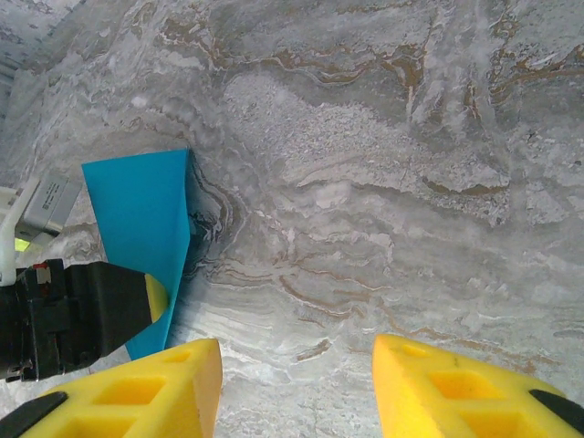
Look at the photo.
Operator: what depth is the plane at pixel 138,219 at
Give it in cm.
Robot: Depth: 28.2 centimetres.
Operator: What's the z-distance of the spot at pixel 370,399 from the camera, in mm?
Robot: I'd estimate 180 millimetres.
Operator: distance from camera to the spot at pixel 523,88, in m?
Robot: Its depth is about 0.171 metres.
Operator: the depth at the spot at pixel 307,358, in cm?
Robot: The camera is 20.5 centimetres from the spot at pixel 307,358.
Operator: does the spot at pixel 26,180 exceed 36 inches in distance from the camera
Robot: No
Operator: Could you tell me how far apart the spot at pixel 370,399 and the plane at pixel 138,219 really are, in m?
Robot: 0.212 metres or so.
